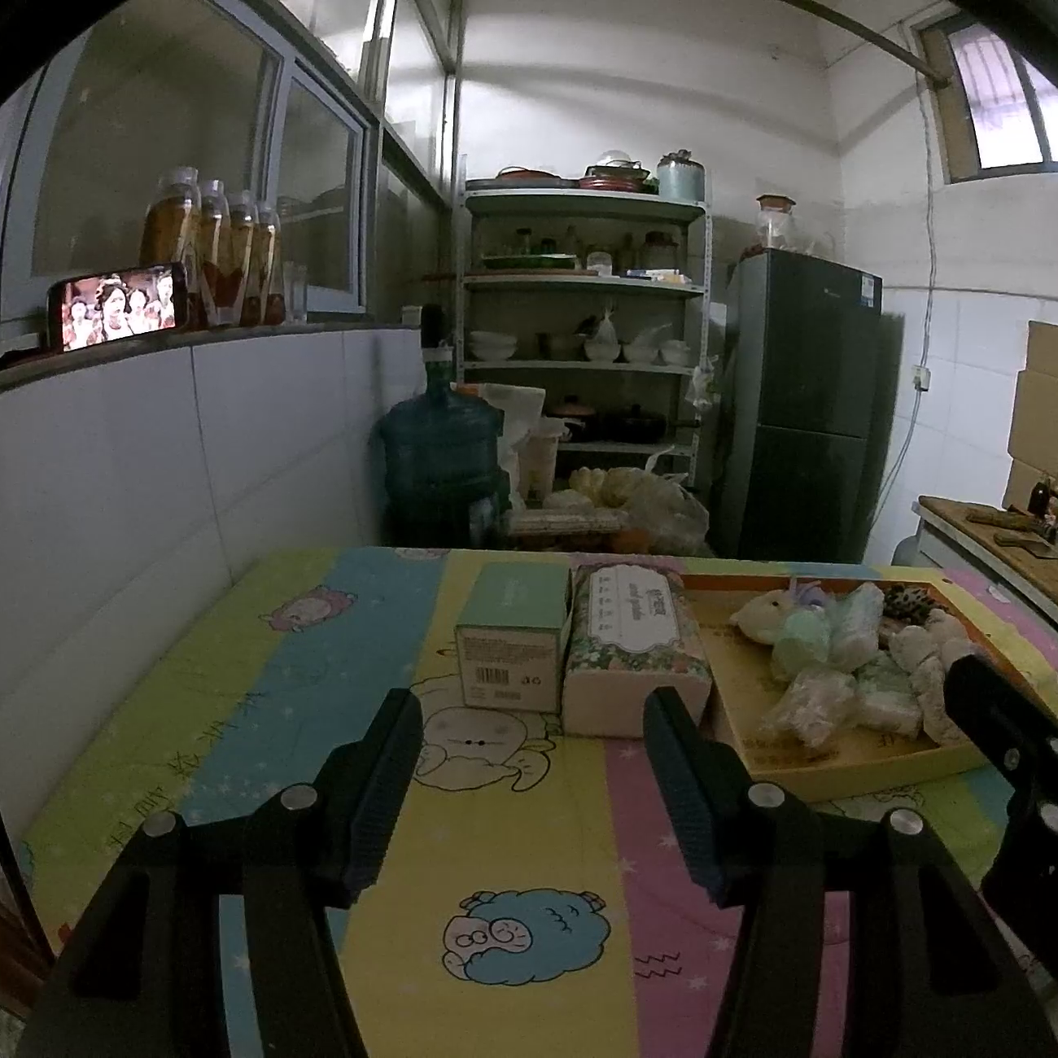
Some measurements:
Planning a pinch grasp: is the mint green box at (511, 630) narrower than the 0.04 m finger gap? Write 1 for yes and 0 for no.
0
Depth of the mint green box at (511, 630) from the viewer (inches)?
roughly 11.5 in
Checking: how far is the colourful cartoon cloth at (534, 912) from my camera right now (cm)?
roughly 19.2 cm
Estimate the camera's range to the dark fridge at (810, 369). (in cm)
roughly 164.3 cm
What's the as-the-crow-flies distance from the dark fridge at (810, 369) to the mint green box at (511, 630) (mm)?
roughly 1920 mm
